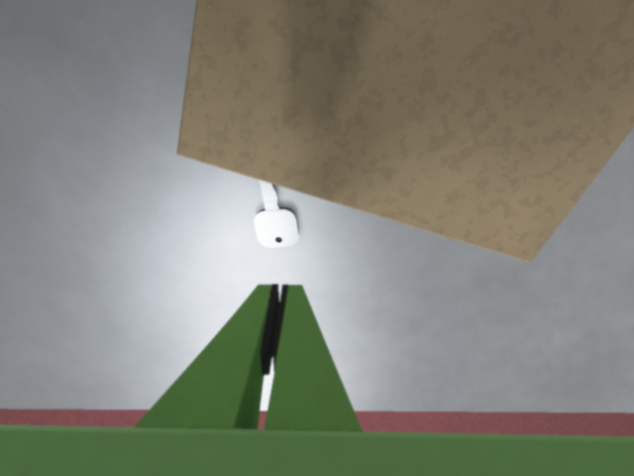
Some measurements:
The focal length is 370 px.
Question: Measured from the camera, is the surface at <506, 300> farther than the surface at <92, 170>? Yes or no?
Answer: yes

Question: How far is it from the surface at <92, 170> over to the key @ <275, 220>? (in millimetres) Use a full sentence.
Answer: Measured in 3D, the distance from the surface at <92, 170> to the key @ <275, 220> is 90 mm.

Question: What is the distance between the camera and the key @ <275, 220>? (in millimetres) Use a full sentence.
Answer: The picture puts the key @ <275, 220> at a depth of 184 mm.

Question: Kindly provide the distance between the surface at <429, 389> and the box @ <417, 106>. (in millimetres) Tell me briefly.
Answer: The surface at <429, 389> and the box @ <417, 106> are 210 mm apart.

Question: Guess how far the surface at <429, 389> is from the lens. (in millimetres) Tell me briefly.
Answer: The depth at the surface at <429, 389> is 252 mm.

